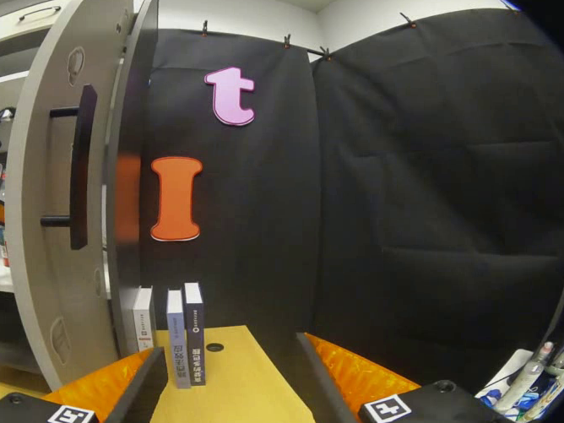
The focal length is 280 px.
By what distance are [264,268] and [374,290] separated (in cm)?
41.6

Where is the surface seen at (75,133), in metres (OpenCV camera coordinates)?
(-0.143, -0.069, 0.145)

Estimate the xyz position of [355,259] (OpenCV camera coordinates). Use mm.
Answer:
(273, 192, 952)

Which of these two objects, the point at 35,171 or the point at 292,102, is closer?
the point at 35,171

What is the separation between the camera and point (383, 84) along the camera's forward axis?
2.817 feet

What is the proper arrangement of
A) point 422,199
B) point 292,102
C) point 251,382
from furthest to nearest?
point 292,102 > point 422,199 > point 251,382

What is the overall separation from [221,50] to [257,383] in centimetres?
131.9

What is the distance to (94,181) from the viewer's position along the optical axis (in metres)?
0.30

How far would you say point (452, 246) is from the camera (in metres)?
0.71

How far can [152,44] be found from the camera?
56.1 cm

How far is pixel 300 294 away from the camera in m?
1.04

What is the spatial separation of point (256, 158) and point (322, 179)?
0.28 m

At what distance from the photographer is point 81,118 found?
14.5 centimetres

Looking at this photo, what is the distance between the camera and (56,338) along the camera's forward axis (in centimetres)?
13.9

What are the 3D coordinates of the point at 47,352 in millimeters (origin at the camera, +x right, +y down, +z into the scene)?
(-168, 120, 116)

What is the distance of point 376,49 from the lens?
860mm

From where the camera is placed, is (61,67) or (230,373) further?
(230,373)

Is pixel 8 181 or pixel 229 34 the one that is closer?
pixel 8 181

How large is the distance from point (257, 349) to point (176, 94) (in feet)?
3.41

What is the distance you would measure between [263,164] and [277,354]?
892 mm

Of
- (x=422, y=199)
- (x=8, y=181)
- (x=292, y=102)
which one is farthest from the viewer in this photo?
(x=292, y=102)

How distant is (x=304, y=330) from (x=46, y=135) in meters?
1.16

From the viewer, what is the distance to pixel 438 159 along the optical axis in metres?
0.75
